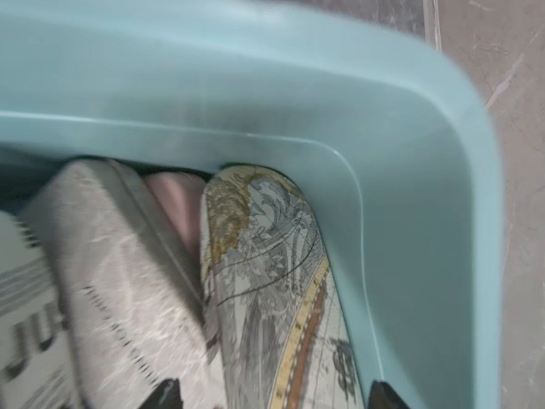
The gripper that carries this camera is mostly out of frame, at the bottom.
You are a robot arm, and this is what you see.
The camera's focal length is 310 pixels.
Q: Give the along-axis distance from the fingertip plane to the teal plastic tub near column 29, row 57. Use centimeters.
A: 1.1
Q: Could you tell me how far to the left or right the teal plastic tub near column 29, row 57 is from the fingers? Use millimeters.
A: left by 54
